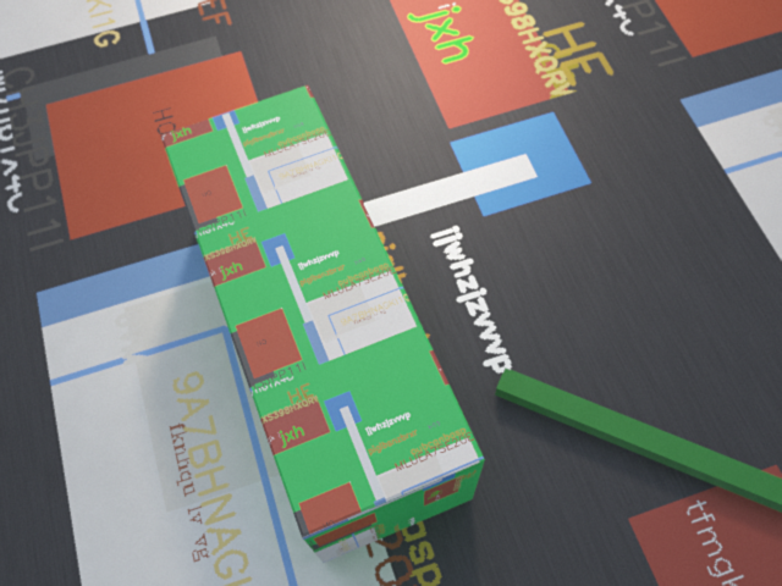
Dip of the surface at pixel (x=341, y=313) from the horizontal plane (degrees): 0
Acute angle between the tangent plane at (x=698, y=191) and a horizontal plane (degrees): 0
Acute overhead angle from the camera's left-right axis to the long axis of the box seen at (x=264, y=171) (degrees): 68
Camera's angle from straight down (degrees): 26
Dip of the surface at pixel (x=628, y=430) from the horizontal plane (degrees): 0
